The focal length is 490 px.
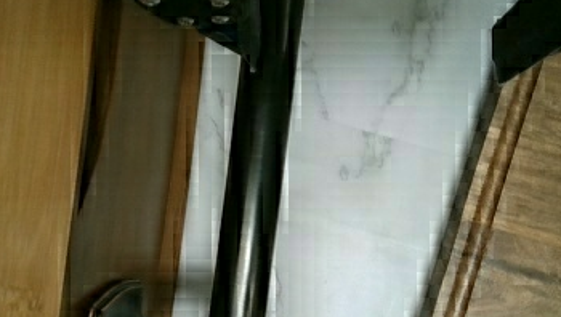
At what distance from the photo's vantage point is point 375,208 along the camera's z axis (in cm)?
25.6

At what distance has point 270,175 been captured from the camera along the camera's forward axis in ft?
0.594

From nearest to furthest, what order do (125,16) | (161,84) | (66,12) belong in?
1. (66,12)
2. (125,16)
3. (161,84)

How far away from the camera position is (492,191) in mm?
238

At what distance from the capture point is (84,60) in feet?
0.454

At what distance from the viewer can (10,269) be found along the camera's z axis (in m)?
0.138

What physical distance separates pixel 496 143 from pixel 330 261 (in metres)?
0.100

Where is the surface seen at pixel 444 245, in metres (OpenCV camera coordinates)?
(0.081, 0.043, 0.245)

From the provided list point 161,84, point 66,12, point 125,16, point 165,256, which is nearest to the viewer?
point 66,12

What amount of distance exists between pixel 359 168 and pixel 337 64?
5.6cm

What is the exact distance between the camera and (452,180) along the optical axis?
252 millimetres

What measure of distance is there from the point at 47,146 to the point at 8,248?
0.031m

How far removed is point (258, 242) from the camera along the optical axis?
0.590 feet

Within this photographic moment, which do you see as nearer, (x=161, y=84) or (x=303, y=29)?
(x=161, y=84)

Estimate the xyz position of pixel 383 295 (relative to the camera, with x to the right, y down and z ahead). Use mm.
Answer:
(53, 70, 254)

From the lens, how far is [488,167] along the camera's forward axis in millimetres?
238

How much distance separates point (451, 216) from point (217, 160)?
12.3 centimetres

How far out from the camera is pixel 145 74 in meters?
0.194

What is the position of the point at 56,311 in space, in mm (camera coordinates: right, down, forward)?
(-63, 43, 138)

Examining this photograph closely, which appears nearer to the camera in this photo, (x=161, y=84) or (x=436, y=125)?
(x=161, y=84)

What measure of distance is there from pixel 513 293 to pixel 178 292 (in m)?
0.166

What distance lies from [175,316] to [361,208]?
0.370 ft
